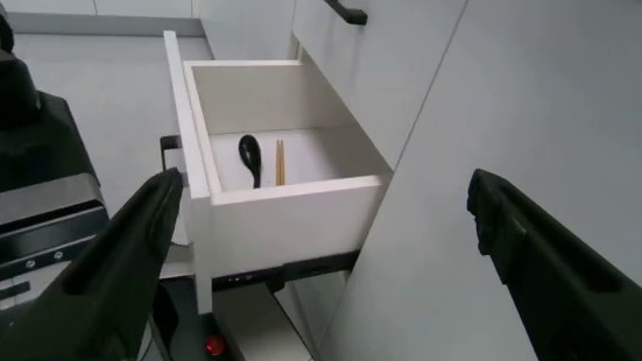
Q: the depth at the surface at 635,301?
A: 7.3 cm
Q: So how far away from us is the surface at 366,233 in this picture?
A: 51.3 cm
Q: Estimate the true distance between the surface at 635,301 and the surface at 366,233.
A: 44.3 cm
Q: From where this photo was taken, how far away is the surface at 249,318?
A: 58.2 cm
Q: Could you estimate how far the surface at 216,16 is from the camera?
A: 162.0 cm
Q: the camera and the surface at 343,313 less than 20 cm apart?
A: No
